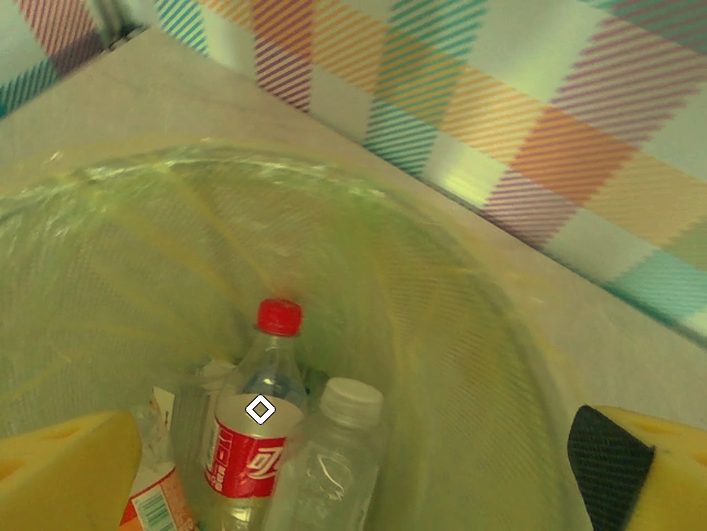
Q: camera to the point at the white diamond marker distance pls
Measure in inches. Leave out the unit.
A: 11.3
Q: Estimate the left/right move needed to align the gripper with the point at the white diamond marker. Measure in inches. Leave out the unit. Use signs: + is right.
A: -2.4
